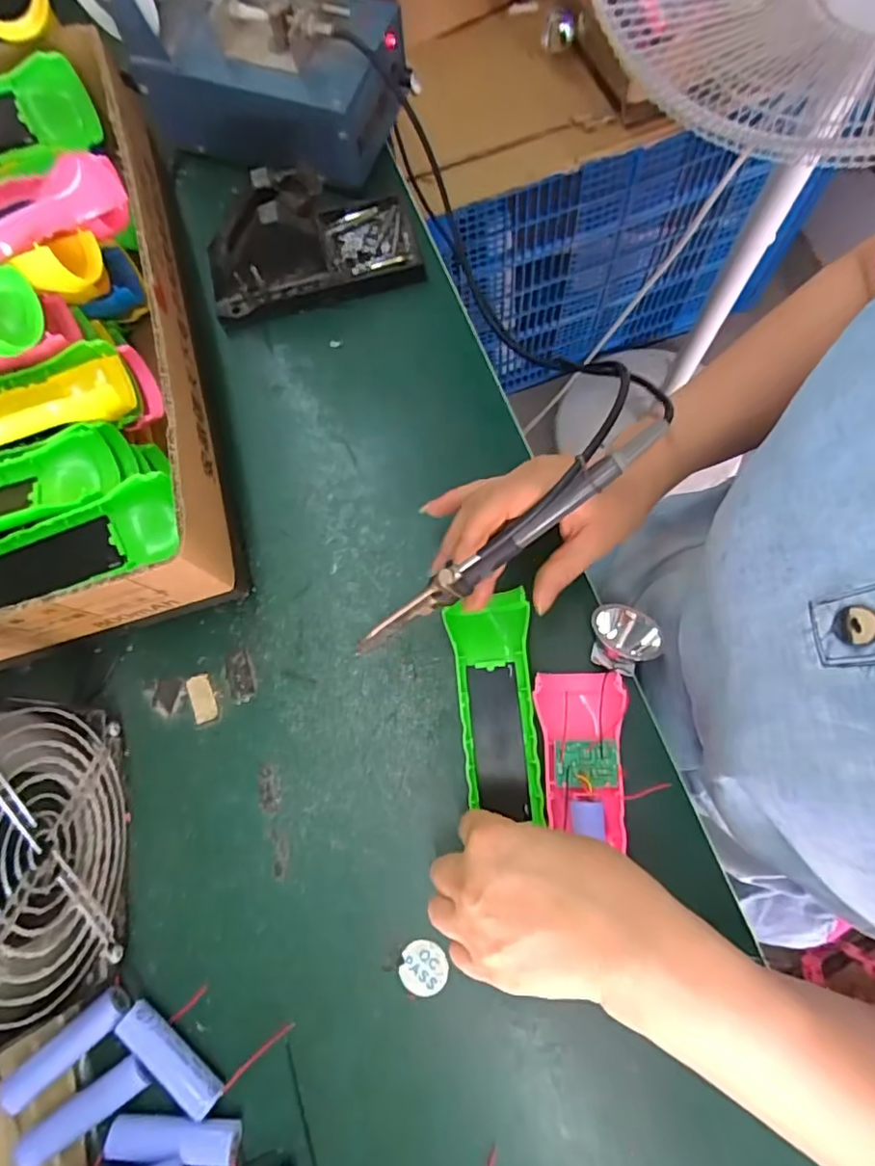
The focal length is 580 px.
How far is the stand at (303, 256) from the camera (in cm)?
42.2
